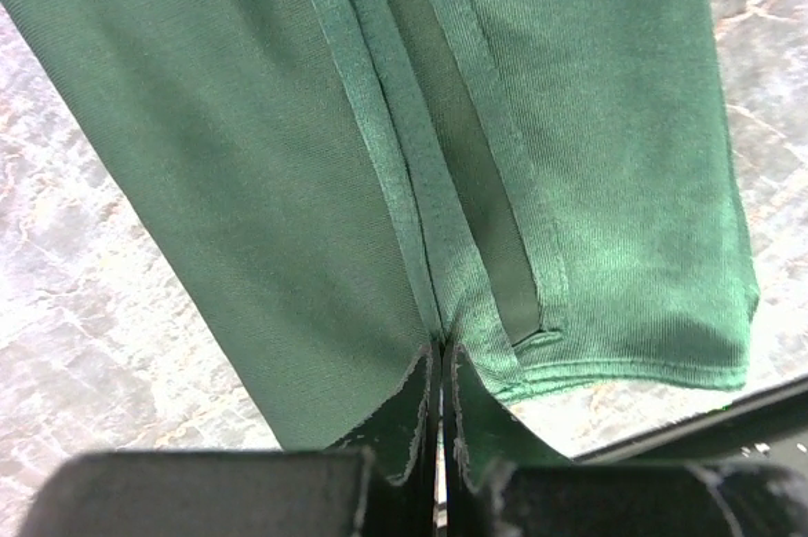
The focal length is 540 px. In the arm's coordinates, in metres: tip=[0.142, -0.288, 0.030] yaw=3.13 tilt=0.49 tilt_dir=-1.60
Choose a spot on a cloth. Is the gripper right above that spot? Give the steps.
Cloth: at (381, 157)
Where the gripper would land: (443, 349)
Error right in the picture ≈ -0.015 m
Error up in the picture ≈ 0.054 m
Picture right, in the arm's axes = (cos(yaw), sin(yaw)) = (cos(3.13), sin(3.13)) = (-1.000, 0.012)
Picture up, in the arm's axes = (-sin(yaw), cos(yaw)) = (-0.012, -1.000)
Move = error right × picture right + error up × picture up = -0.015 × (-1.000, 0.012) + 0.054 × (-0.012, -1.000) = (0.014, -0.054) m
Target = tip + move = (0.142, -0.288) + (0.014, -0.054) = (0.156, -0.342) m
Distance to move = √(0.014² + (-0.054)²) = 0.056 m
Lined up (within 0.02 m)? 0.056 ≥ 0.02, so no
